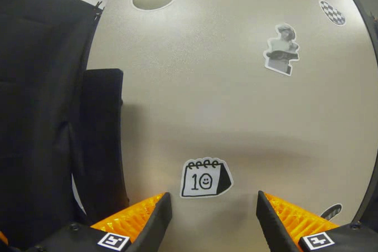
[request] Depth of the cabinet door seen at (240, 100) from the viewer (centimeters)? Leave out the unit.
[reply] 14.7
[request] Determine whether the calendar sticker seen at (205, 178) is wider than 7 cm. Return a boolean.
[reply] false
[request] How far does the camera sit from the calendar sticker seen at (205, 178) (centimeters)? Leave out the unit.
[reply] 14.6
